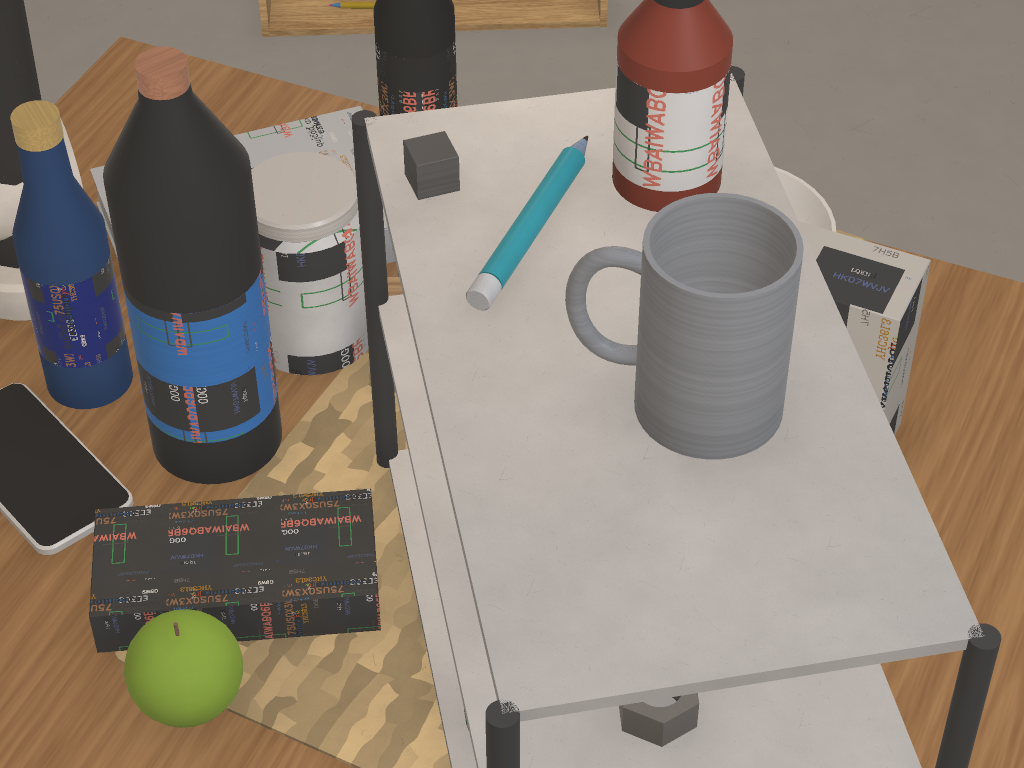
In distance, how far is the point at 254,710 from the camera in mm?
1244

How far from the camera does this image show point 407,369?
1240 mm

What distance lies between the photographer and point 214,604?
1.25 metres

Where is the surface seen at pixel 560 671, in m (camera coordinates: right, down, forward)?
(0.021, 0.126, 0.906)

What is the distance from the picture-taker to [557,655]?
0.91m

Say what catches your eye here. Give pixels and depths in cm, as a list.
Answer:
- phone [49, 475]: 137.3 cm
- jar [311, 261]: 136.5 cm

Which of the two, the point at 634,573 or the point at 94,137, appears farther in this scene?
the point at 94,137

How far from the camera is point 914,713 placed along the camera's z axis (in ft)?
4.08

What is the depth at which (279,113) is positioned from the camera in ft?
5.46

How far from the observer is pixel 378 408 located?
1345mm

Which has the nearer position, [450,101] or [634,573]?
[634,573]

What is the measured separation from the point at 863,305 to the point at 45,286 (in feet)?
1.73

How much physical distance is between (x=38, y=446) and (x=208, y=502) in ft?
0.50

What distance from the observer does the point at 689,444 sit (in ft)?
3.25

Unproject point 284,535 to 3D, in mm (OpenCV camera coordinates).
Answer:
(-142, 95, 1293)

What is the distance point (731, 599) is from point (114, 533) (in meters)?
0.50

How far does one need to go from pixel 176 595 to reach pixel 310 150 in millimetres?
443

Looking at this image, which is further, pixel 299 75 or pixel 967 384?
pixel 299 75
